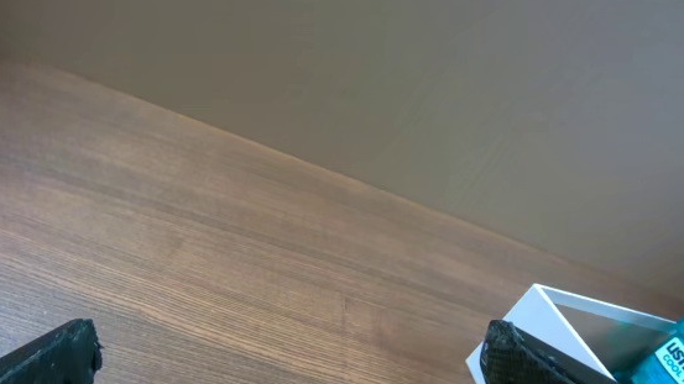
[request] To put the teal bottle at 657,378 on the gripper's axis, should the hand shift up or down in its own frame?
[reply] Down.
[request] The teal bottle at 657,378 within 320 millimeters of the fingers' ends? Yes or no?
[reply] No.
